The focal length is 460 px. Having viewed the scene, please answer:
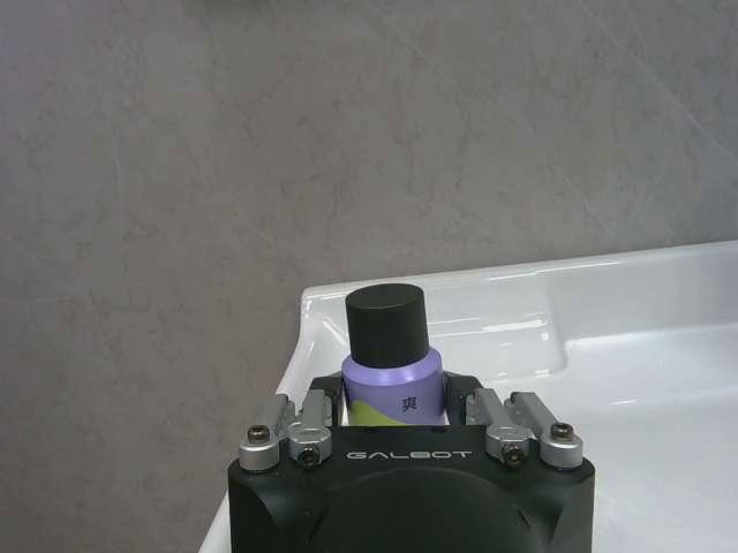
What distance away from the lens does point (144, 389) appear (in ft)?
1.505

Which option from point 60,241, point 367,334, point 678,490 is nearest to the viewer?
point 367,334

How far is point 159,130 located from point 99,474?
37.2cm

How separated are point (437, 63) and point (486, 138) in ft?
0.240

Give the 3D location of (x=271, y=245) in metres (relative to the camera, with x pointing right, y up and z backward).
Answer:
(-0.090, 0.034, -0.414)

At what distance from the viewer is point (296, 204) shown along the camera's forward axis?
1.324 feet

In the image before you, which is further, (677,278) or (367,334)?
(677,278)

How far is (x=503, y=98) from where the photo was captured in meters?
0.375

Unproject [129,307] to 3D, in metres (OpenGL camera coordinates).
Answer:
(-0.232, -0.023, -0.434)

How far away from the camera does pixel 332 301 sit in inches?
15.91

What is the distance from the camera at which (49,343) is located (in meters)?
0.448

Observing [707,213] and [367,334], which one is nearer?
[367,334]

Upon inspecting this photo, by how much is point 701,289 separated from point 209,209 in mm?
437

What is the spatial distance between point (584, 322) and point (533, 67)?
0.218m

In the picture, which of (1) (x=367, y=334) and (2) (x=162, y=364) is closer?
(1) (x=367, y=334)

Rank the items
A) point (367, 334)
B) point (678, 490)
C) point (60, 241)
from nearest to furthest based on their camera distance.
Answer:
point (367, 334)
point (678, 490)
point (60, 241)

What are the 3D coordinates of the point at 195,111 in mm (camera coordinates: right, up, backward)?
(-149, 146, -384)

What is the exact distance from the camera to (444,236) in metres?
0.409

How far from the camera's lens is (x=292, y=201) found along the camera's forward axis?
0.403 m

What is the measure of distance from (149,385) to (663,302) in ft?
1.611

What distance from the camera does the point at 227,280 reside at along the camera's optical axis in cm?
42.5

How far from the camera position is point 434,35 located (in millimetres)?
363

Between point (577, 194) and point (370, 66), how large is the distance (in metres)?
0.209
